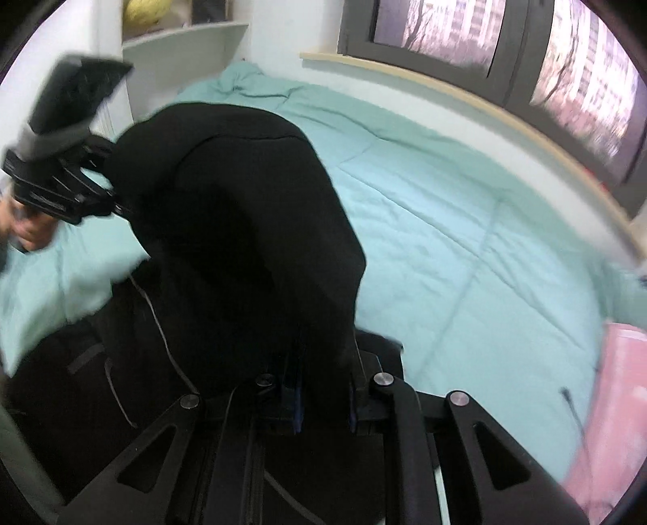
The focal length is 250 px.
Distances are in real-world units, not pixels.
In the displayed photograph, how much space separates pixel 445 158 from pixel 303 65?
2.038 feet

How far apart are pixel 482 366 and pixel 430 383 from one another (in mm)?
94

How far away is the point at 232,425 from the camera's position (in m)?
0.053

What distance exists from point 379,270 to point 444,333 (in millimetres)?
140

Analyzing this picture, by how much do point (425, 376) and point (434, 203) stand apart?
35.7 cm

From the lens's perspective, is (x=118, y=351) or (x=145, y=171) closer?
(x=145, y=171)

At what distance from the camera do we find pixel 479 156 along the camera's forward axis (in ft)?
1.735

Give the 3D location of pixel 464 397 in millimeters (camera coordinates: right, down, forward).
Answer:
(44, 41, 62)

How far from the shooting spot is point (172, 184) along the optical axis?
6.3 centimetres

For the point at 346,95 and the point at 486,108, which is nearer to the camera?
the point at 486,108

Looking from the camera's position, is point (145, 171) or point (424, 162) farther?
point (424, 162)

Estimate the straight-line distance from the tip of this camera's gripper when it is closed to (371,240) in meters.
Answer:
0.306

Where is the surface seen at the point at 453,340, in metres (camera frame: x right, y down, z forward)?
(0.192, 0.105, 0.320)

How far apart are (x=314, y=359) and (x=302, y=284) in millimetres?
29

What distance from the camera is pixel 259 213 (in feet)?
0.218

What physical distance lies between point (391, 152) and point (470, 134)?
0.828 ft

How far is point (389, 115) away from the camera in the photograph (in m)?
0.618

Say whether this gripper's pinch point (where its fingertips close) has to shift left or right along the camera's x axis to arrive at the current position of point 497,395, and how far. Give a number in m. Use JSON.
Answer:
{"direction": "right", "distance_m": 0.255}

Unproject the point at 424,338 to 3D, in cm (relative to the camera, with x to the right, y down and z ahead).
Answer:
(14.3, 9.8, 32.0)

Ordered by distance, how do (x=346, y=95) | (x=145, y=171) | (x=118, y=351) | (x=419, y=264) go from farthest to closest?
1. (x=346, y=95)
2. (x=419, y=264)
3. (x=118, y=351)
4. (x=145, y=171)

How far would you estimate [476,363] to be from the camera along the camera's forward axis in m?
0.297

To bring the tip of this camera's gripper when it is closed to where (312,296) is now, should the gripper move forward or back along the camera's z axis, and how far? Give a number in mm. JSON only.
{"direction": "back", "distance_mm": 54}

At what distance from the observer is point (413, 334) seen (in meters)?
0.324

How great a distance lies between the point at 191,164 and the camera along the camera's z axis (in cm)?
6.0

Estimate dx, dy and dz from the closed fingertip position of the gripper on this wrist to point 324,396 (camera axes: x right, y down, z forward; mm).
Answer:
(-1, 11, -44)

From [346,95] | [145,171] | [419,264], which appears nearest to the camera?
[145,171]

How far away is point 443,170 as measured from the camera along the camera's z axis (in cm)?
54.0
